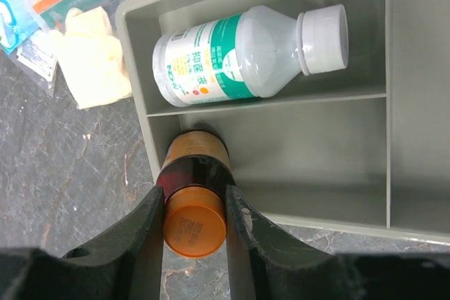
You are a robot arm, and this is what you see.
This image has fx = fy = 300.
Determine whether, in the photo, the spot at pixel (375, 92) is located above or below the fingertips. above
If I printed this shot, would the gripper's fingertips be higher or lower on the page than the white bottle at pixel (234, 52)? lower
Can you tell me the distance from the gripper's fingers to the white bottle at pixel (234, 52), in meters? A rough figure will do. about 0.07 m
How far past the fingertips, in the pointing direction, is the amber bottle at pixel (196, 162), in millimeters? about 17 mm
